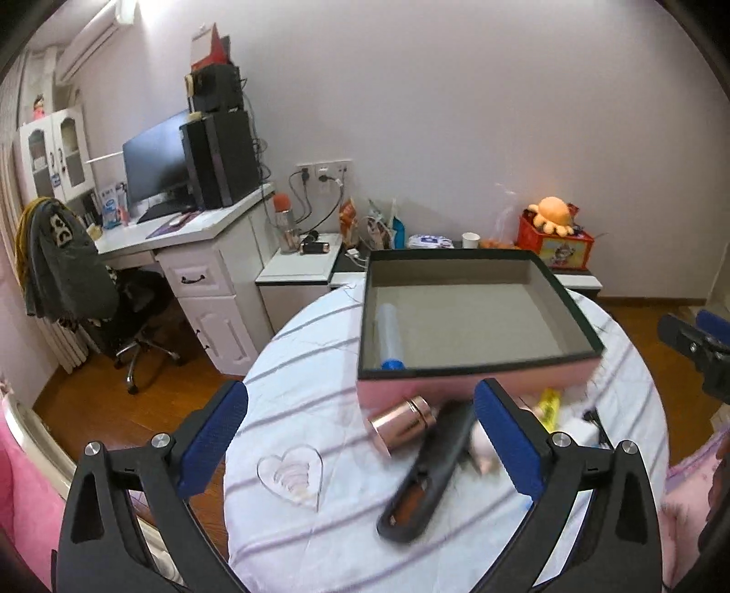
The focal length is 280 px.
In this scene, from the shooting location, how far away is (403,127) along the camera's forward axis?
0.978 meters

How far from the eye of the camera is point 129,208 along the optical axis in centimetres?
123.4

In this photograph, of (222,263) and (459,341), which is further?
(222,263)

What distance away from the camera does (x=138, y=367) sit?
1.238m

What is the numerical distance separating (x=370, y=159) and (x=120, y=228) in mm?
1401

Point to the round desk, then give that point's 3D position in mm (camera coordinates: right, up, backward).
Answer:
(292, 365), at (-79, -78, -326)

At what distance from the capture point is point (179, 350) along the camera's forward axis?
4.437 feet

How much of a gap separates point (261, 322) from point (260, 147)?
0.787 m

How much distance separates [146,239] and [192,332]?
2.613ft

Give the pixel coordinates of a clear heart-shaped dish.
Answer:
(292, 475)

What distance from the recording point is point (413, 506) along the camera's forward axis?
17.1cm

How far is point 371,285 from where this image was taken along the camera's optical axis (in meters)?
0.390

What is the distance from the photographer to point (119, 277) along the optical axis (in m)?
0.918

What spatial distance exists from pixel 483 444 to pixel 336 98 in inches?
47.69

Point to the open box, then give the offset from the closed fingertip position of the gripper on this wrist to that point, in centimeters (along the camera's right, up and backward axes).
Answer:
(475, 370), offset (10.8, -2.9, -10.6)

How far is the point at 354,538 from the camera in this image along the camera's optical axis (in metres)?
0.165

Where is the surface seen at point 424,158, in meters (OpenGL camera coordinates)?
(0.274, 0.589, -1.042)

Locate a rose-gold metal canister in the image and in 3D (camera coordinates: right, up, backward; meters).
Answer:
(402, 424), at (0.037, -0.104, -0.217)

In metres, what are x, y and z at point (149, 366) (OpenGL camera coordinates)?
(-1.194, -0.377, -1.257)

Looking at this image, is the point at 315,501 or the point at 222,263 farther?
the point at 222,263

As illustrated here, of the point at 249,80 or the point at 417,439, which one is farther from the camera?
the point at 249,80
